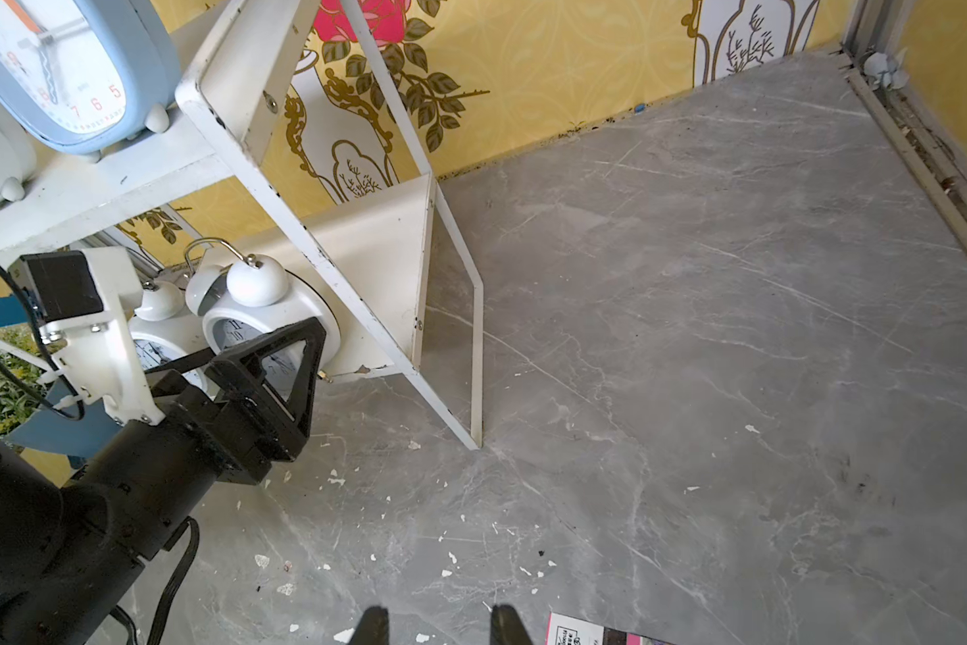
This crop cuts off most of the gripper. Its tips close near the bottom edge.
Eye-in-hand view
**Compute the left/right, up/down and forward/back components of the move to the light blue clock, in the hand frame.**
The move is 0.173 meters to the left, 0.124 meters up and 0.187 meters forward.

